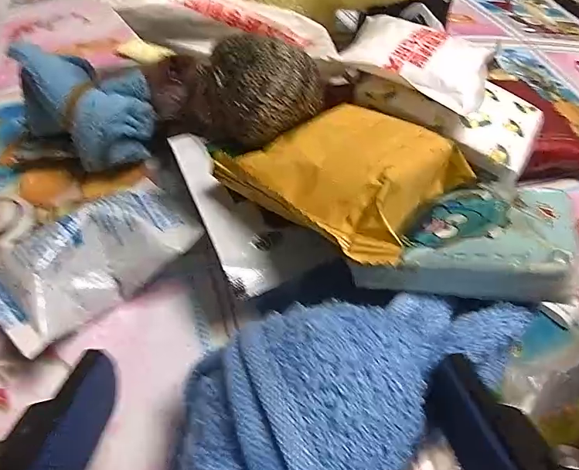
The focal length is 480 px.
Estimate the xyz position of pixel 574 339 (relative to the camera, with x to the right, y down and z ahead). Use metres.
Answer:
(0.114, 0.041, 0.162)

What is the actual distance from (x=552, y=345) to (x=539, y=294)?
2.28 inches

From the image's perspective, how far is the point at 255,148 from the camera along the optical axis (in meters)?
0.16

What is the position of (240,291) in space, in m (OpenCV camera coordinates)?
(-0.014, 0.017, 0.138)

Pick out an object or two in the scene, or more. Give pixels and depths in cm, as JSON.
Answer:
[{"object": "knitted grey-brown ball", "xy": [264, 91], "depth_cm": 15.3}, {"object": "silvery plastic pouch", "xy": [79, 269], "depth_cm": 14.7}, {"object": "blue towel", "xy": [311, 447], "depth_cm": 9.1}, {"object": "pale blue tissue pack", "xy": [488, 238], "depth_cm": 12.7}, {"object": "table", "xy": [141, 338], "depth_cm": 15.3}, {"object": "mustard-yellow packet", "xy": [342, 176], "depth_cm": 13.6}]

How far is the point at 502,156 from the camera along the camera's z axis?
6.43 inches

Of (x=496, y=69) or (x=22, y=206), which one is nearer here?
(x=22, y=206)

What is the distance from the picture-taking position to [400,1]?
0.765 feet

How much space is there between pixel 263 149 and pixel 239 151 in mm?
11

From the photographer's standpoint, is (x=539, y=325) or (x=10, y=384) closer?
(x=10, y=384)

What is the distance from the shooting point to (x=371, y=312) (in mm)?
115

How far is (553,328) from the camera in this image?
165mm

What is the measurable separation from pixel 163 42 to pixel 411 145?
0.391ft

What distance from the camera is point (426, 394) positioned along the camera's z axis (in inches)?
4.12

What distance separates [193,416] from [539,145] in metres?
0.20

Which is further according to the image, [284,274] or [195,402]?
[284,274]

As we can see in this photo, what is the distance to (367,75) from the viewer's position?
6.95 inches

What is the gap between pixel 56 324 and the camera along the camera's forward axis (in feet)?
0.44
